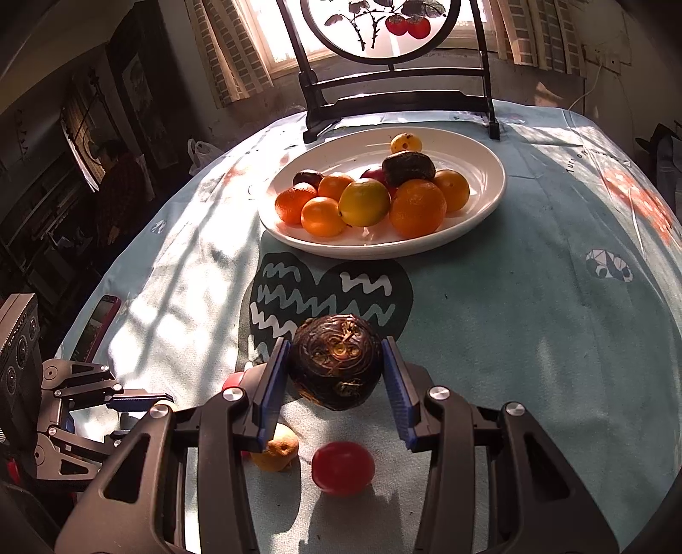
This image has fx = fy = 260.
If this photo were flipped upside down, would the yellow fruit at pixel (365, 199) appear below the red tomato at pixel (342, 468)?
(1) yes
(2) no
1

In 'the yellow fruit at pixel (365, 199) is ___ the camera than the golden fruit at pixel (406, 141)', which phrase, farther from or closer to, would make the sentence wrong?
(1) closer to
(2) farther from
2

